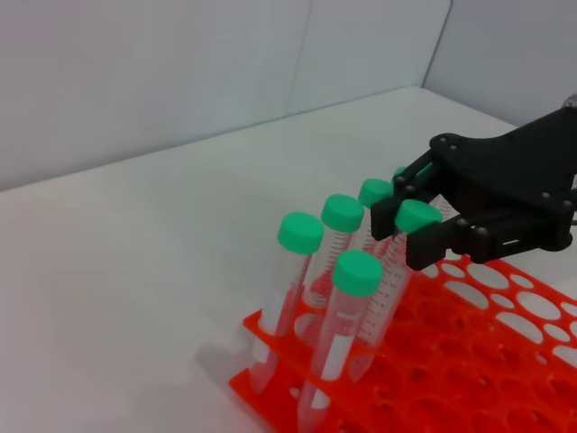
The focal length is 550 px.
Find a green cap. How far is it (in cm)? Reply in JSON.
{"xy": [357, 274], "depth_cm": 22.7}
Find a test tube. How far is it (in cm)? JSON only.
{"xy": [343, 211], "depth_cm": 27.6}
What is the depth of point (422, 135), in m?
0.746
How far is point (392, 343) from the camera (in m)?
0.309
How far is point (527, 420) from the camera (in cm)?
29.1
